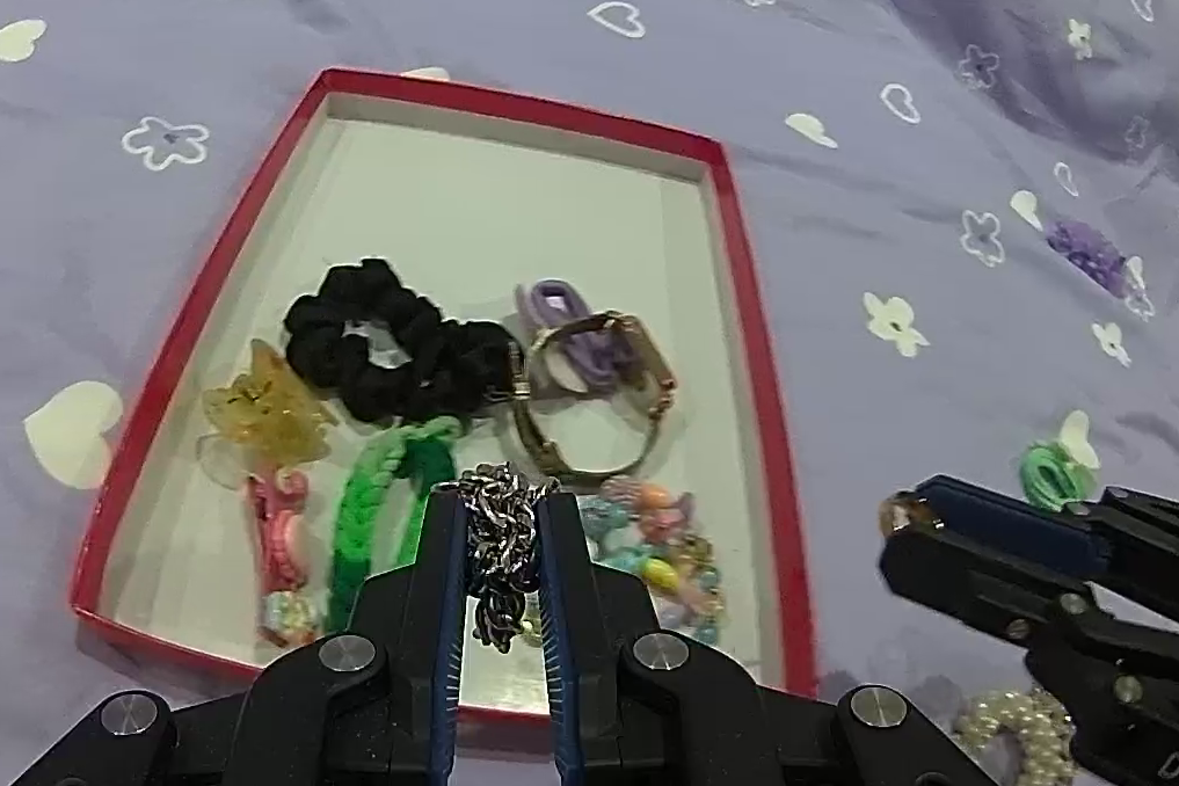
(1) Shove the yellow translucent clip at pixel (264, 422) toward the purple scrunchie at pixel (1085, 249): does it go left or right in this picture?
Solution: right
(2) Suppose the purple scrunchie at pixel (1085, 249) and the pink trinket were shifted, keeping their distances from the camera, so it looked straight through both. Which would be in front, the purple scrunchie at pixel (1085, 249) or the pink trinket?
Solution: the pink trinket
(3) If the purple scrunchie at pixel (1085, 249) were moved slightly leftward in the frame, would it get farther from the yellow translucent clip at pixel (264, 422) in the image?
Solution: no
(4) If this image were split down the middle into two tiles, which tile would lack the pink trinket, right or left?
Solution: right
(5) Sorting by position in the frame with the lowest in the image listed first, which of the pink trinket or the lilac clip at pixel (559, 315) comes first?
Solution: the pink trinket
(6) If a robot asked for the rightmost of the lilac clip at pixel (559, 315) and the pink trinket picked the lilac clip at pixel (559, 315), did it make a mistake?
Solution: no
